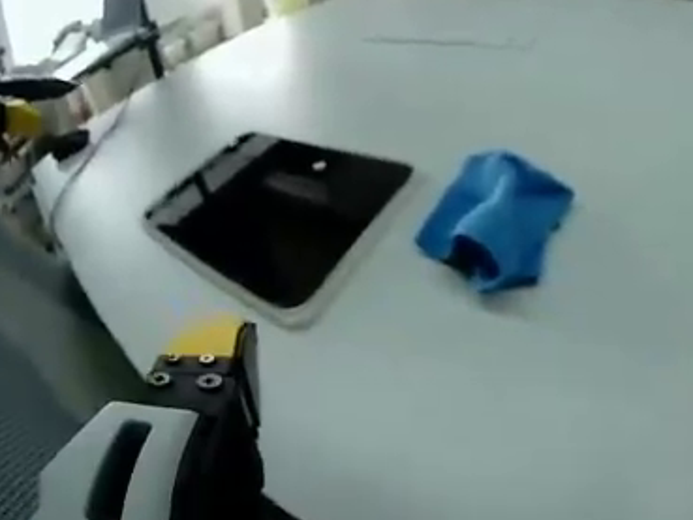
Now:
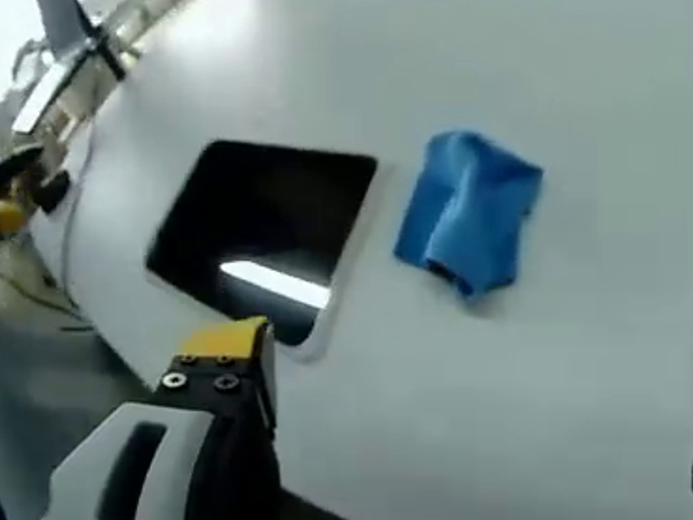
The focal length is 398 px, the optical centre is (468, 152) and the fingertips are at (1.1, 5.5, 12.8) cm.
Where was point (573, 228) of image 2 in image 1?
[599, 247]
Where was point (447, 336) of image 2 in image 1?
[459, 330]
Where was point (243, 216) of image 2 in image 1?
[260, 194]
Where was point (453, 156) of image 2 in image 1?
[489, 169]
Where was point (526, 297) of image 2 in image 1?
[548, 302]
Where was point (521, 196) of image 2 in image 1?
[551, 210]
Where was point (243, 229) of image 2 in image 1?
[257, 204]
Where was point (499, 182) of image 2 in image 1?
[532, 194]
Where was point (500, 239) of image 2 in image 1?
[527, 243]
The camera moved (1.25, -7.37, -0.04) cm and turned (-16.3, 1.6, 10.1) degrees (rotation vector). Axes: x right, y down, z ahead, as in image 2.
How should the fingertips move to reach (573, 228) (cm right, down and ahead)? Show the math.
Same point in image 1: (599, 247)
Lens distortion: small
Without the rotation = (599, 247) rotated by (16.3, -1.6, -10.1) degrees = (589, 110)
Disparity in y = 110 - 228 = -118 px
Pixels from centre = 110 - 152 = -42 px
Depth = (focal length * move down - pixels from centre * move ahead) / disparity = (398 * (-7.37) - (-42) * (-0.04)) / (-118) = (-2933.26 - 1.68) / (-118) = -2934.94 / (-118) = 24.9 cm
Right of the camera ~ 6.8 cm
Down from the camera ~ 4.9 cm
Offset = (right, down, depth) - fingertips = (6.8, 4.9, 24.9) - (1.1, 5.5, 12.8) = (5.7, -0.6, 12.1) cm
Between the fingers? no
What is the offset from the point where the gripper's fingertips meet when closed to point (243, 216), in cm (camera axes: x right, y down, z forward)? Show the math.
Same point in image 1: (260, 194)
Lens distortion: large, but it has little effect on this depth
Without the rotation = (260, 194) rotated by (16.3, -1.6, -10.1) degrees = (247, 118)
Disparity in y = 118 - 216 = -98 px
Pixels from centre = 118 - 152 = -34 px
Depth = (focal length * move down - pixels from centre * move ahead) / disparity = (398 * (-7.37) - (-34) * (-0.04)) / (-98) = (-2933.26 - 1.36) / (-98) = -2934.62 / (-98) = 29.9 cm
Right of the camera ~ -19.3 cm
Down from the camera ~ 5.5 cm
Offset = (right, down, depth) - fingertips = (-19.3, 5.5, 29.9) - (1.1, 5.5, 12.8) = (-20.4, 0.0, 17.1) cm
Between the fingers? no
